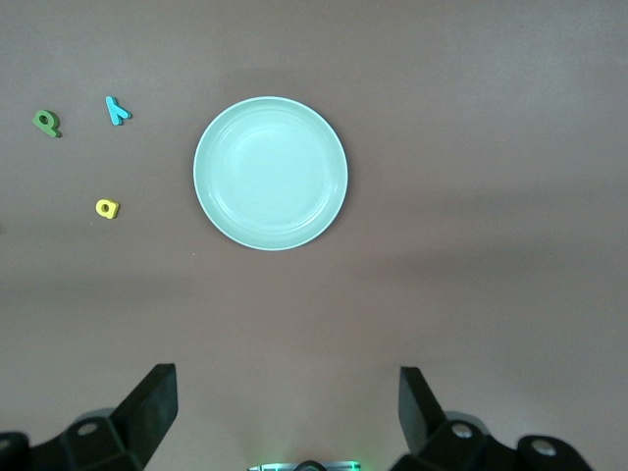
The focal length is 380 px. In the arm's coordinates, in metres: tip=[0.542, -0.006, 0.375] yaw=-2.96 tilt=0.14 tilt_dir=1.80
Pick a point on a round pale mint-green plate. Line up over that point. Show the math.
Round pale mint-green plate: pixel (271, 177)
Going straight down, the gripper lands at: (303, 210)
Offset right in the picture ≈ -0.043 m
Offset up in the picture ≈ 0.047 m
Picture right, in the arm's axes = (cos(yaw), sin(yaw)) = (cos(-2.96), sin(-2.96)) = (-0.984, -0.181)
Picture up, in the arm's axes = (-sin(yaw), cos(yaw)) = (0.181, -0.984)
Move = offset right * picture right + offset up * picture up = -0.043 * (-0.984, -0.181) + 0.047 * (0.181, -0.984) = (0.051, -0.038) m
Goal = tip + move = (0.542, -0.006) + (0.051, -0.038) = (0.593, -0.044) m
Distance to move = sqrt(0.051^2 + (-0.038)^2) = 0.064 m
Lined up already (within 0.02 m)? 0.064 >= 0.02, so no
